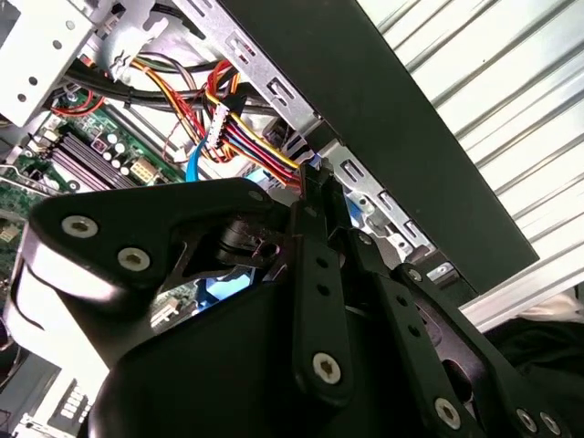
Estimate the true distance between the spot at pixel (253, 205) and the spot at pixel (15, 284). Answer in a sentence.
In the real scene, the spot at pixel (253, 205) and the spot at pixel (15, 284) are separated by 6.1 cm, point to point.
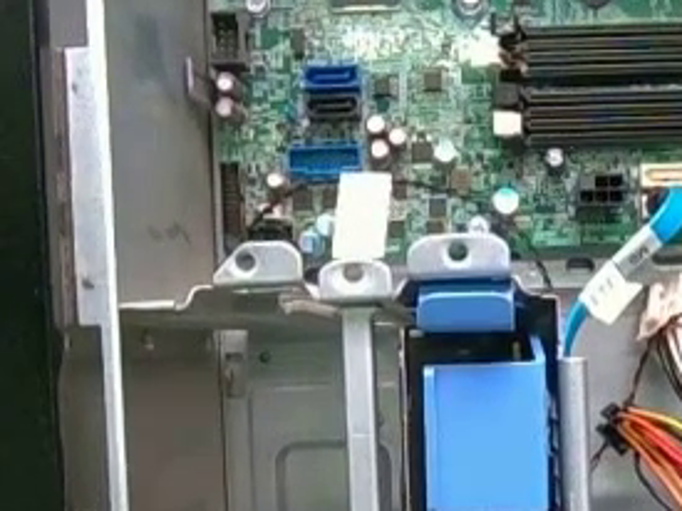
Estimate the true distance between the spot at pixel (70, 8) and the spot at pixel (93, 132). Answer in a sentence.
In the real scene, the spot at pixel (70, 8) and the spot at pixel (93, 132) are separated by 2.0 cm, point to point.
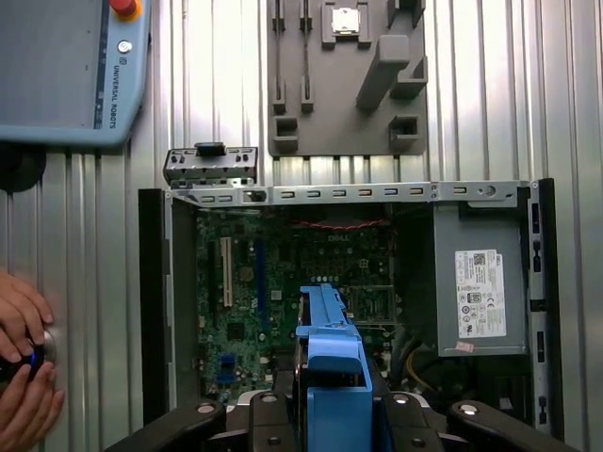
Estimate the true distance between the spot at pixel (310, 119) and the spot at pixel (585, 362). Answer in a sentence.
In the real scene, the spot at pixel (310, 119) and the spot at pixel (585, 362) are separated by 47.9 cm, point to point.
